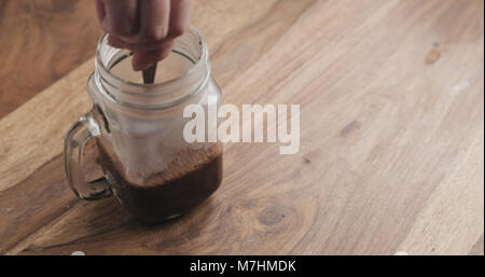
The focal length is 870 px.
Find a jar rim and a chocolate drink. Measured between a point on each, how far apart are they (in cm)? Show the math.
Jar rim: pixel (153, 85), depth ≈ 51.9 cm
Chocolate drink: pixel (167, 183), depth ≈ 56.9 cm
Offset in the image plane ≈ 6.1 cm
Depth offset = 56.9 - 51.9 = 5.0 cm
Straight-line distance = √(offset in the image plane² + depth offset²) = √(6.1² + 5.0²) = 7.9 cm
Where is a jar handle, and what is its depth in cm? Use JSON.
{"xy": [75, 160], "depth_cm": 55.9}
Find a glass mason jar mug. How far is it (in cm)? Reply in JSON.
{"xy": [147, 133], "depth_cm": 54.6}
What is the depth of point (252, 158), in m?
0.65
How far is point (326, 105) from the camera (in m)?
0.68
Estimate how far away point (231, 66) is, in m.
0.69
